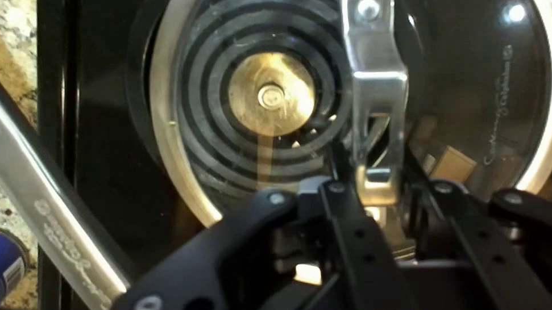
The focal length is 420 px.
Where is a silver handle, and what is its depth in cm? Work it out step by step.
Position in the image: (381, 88)
Edge pixels: (353, 97), (408, 93)
Size in pixels = sqrt((408 - 353)^2 + (97 - 93)^2) = 55 px
Actual size ≈ 1.8 cm
Distance from the camera = focal length * actual size / size in pixels = 420 * 1.8 / 55 = 13.7 cm
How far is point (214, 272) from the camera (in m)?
0.092
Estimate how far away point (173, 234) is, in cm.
30.3
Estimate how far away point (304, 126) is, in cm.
25.0
